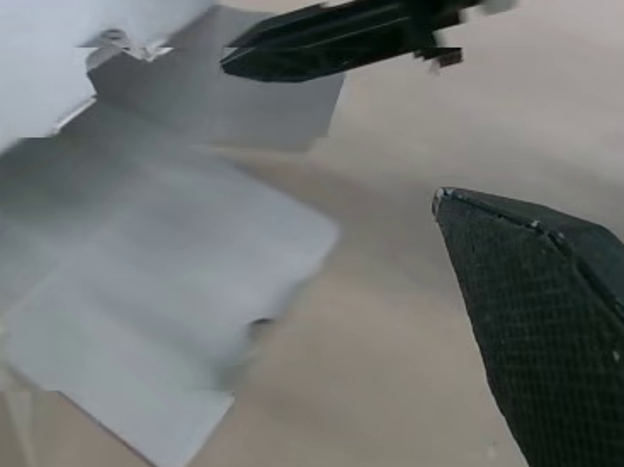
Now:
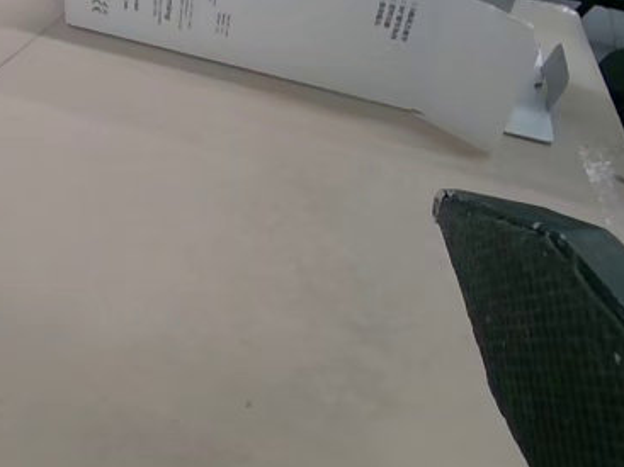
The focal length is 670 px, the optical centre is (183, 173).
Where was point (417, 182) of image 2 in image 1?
[538, 122]
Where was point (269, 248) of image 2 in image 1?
[389, 149]
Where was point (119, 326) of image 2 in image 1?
[255, 180]
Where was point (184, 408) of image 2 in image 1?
[295, 246]
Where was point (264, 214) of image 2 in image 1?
[391, 122]
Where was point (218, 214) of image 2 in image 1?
[351, 114]
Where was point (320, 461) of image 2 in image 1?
[394, 305]
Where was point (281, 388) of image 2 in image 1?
[375, 250]
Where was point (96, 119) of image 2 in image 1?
hidden
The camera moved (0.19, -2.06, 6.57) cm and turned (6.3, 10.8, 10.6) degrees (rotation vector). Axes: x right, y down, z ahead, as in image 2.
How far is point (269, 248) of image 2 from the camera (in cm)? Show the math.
Match in image 1: (389, 149)
Lens distortion: small
Without the rotation = (389, 149) rotated by (-6.3, -10.8, -10.6) degrees = (256, 197)
Disparity in y = 197 - 248 = -51 px
Pixels from centre = 197 - 173 = 24 px
Depth = (focal length × move down - pixels from centre × move ahead) / disparity = (670 × (-2.06) - 24 × 6.57) / (-51) = (-1380.2 - 157.68) / (-51) = -1537.88 / (-51) = 30.2 cm
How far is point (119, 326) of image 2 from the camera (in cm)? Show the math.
Match in image 1: (255, 180)
Lens distortion: small
Without the rotation = (255, 180) rotated by (-6.3, -10.8, -10.6) degrees = (136, 252)
Disparity in y = 252 - 326 = -74 px
Pixels from centre = 252 - 173 = 79 px
Depth = (focal length × move down - pixels from centre × move ahead) / disparity = (670 × (-2.06) - 79 × 6.57) / (-74) = (-1380.2 - 519.03) / (-74) = -1899.23 / (-74) = 25.7 cm
